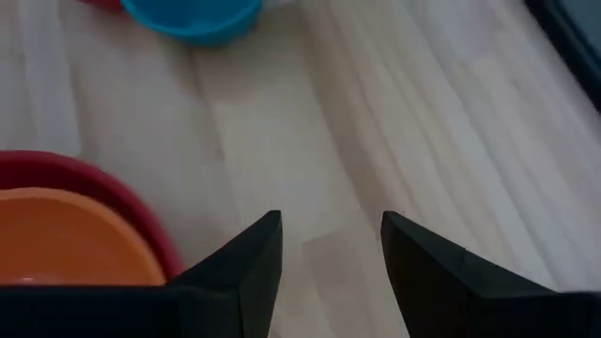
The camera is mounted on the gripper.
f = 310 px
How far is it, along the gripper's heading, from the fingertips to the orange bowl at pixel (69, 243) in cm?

9.3

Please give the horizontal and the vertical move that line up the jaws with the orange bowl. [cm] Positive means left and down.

18.1, 7.3

